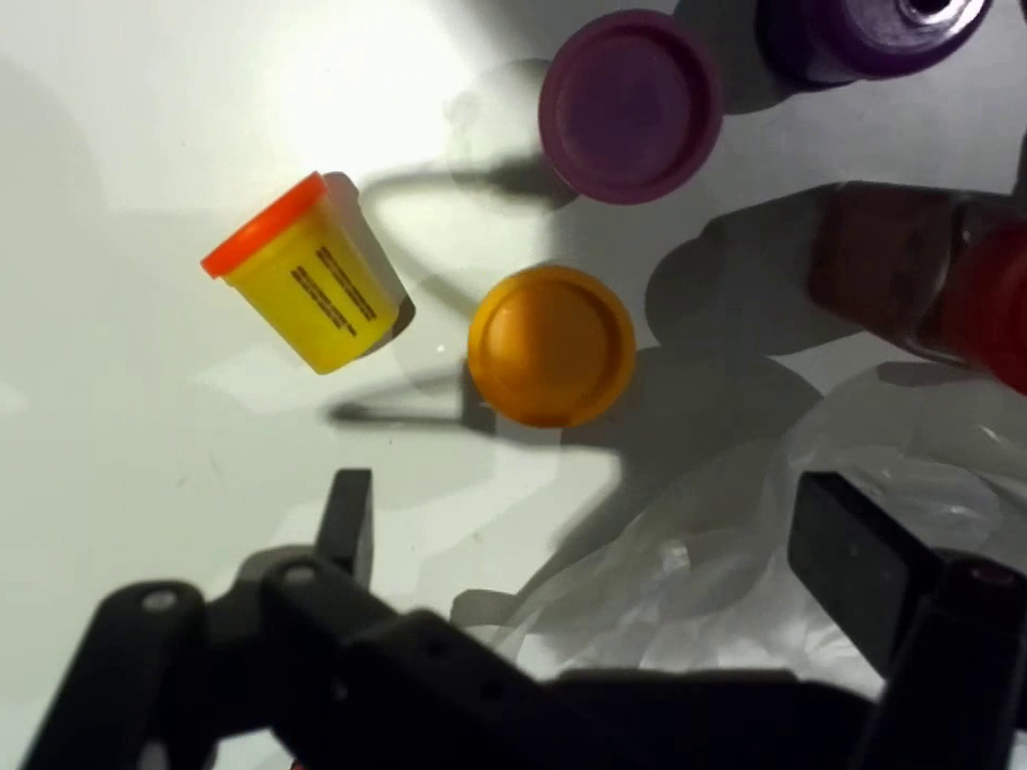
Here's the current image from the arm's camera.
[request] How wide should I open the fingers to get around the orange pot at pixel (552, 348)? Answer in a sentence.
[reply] My estimate is 5.1 cm.
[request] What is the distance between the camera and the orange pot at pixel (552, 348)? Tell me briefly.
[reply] Around 24.4 cm.
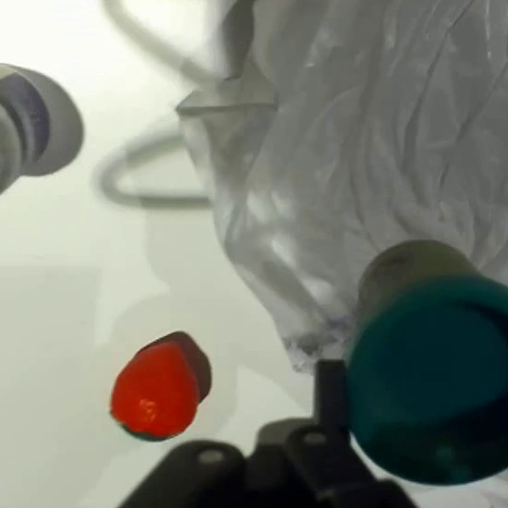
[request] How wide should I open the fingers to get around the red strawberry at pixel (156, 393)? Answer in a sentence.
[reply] My estimate is 5.8 cm.
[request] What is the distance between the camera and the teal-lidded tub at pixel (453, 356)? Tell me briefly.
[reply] Around 15.9 cm.
